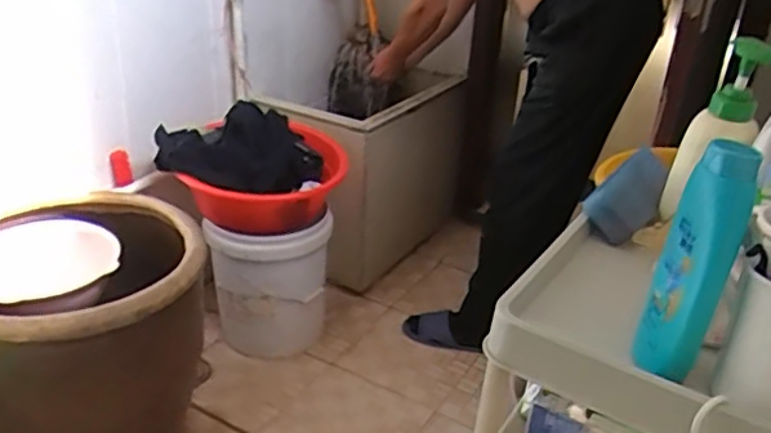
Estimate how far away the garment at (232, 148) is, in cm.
167.4
